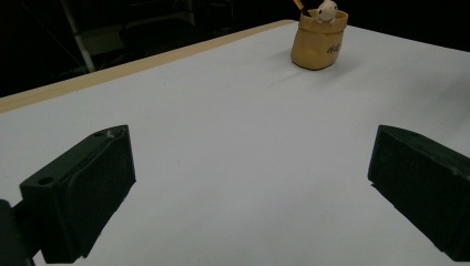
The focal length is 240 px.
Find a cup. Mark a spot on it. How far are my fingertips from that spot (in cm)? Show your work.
Where the fingertips would meet: pixel (256, 137), depth ≈ 11.2 cm
Cup: pixel (318, 36), depth ≈ 36.6 cm
Ahead = object depth - fingertip depth = 36.6 - 11.2 = 25.4 cm
Right of the fingertips ≈ 11.8 cm
Down from the fingertips ≈ -15.1 cm
Total distance = √(ahead² + right² + down²) = √(25.4² + 11.8² + (-15.1)²) = 31.8 cm
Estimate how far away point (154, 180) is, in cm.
22.7
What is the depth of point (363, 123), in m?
0.290
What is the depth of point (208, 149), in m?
0.260
